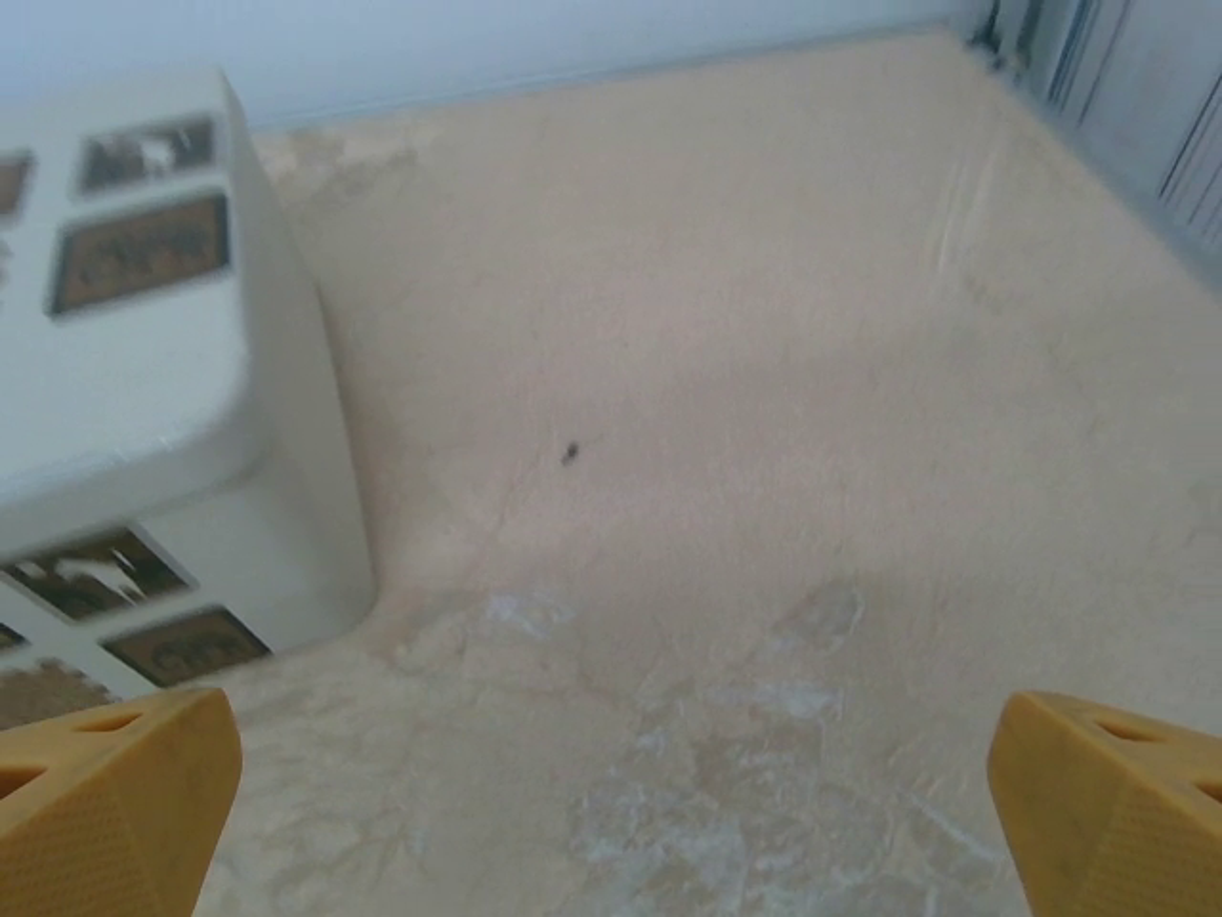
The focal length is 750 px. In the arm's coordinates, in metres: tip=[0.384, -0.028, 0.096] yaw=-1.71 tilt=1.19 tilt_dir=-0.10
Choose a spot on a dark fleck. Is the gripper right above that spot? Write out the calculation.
Dark fleck: at (573, 453)
Spot straight below the gripper: (647, 880)
Gap right in the picture ≈ -0.020 m
Gap up in the picture ≈ 0.117 m
Picture right, in the arm's axes = (cos(yaw), sin(yaw)) = (cos(-1.71), sin(-1.71)) = (-0.139, -0.990)
Picture up, in the arm's axes = (-sin(yaw), cos(yaw)) = (0.990, -0.139)
Move = gap right * picture right + gap up * picture up = -0.020 * (-0.139, -0.990) + 0.117 * (0.990, -0.139) = (0.119, 0.004) m
Goal = tip + move = (0.384, -0.028) + (0.119, 0.004) = (0.503, -0.024) m
Distance to move = sqrt(0.119^2 + 0.004^2) = 0.119 m
Lined up (within 0.02 m)? 0.119 >= 0.02, so no
